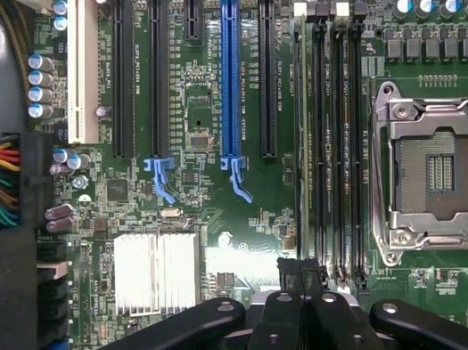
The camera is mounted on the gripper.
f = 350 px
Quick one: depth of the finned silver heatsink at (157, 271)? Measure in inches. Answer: 7.5 inches or so.
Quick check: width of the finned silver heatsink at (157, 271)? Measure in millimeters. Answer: 47 millimeters wide.
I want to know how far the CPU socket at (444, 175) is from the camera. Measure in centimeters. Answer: 19.4 centimeters, roughly.
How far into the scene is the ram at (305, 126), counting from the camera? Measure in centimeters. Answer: I'd say 19.5 centimeters.
